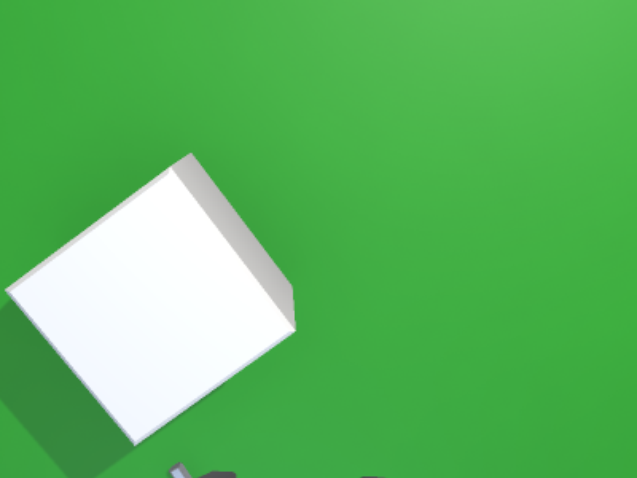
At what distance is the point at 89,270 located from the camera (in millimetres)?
243

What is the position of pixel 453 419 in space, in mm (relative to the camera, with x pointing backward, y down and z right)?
(-323, 71, 53)

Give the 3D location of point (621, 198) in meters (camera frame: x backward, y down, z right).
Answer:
(-0.311, -0.015, 0.114)

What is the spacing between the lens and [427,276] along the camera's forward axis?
0.31m

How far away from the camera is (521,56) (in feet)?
0.98

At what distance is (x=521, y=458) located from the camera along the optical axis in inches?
12.89

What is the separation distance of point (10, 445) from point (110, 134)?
12.7cm

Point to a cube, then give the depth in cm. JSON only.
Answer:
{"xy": [160, 300], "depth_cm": 24.6}

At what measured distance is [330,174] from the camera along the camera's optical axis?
11.97 inches

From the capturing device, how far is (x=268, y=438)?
32.1 cm

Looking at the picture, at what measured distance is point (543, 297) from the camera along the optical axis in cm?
31.6

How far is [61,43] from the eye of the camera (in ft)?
0.96
